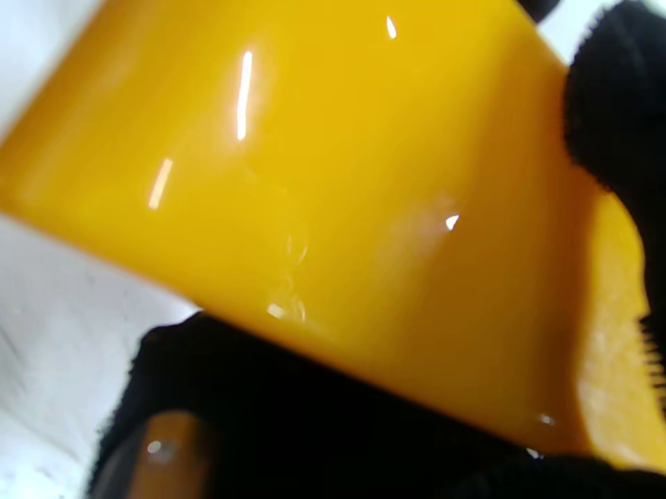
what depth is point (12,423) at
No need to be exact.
16 cm
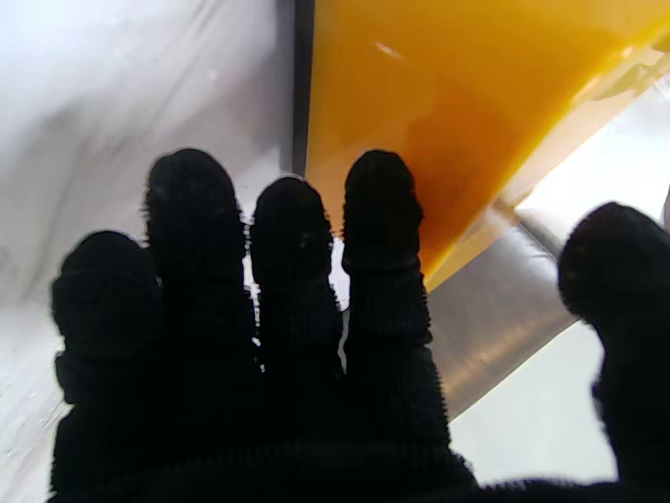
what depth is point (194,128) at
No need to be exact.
11 cm
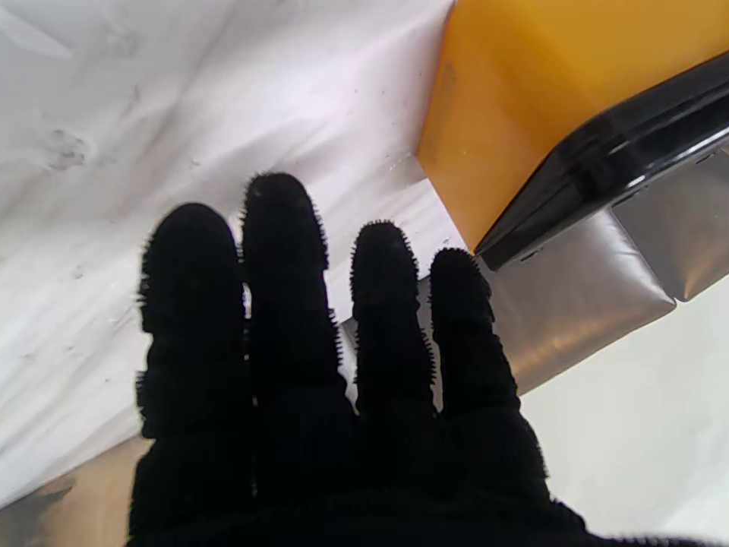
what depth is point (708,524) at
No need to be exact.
42 cm
